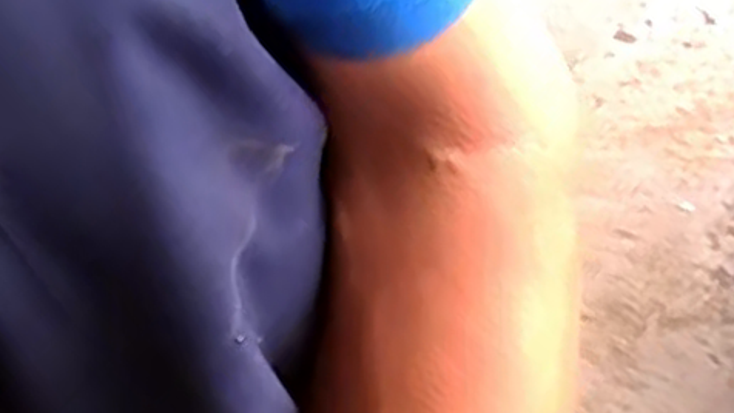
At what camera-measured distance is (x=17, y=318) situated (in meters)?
0.221

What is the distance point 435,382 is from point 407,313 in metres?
0.020

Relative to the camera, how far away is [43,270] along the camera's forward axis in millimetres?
216

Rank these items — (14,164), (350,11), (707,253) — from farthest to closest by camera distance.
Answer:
(707,253)
(350,11)
(14,164)

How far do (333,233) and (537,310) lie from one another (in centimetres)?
6.1

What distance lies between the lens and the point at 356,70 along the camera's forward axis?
0.903ft

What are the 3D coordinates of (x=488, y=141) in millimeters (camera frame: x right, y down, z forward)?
(32, -17, 269)

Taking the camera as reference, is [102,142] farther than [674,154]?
No

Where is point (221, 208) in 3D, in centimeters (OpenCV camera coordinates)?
(-3.3, 0.1, 23.1)

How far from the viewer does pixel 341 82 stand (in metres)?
0.279

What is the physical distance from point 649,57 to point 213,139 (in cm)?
69.4

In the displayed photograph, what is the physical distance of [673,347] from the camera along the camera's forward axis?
656 millimetres

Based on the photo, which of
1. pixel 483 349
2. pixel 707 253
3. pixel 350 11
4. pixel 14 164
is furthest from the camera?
pixel 707 253

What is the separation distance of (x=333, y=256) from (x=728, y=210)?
1.702 ft

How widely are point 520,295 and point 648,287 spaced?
444 mm

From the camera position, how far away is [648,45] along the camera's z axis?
34.06 inches

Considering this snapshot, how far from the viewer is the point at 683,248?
71.0 cm

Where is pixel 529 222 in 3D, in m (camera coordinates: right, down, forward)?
(0.044, 0.004, 0.275)

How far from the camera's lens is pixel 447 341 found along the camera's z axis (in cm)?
26.9

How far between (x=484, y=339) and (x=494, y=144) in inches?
2.04

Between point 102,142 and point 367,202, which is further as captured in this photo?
point 367,202

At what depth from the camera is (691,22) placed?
0.865 meters
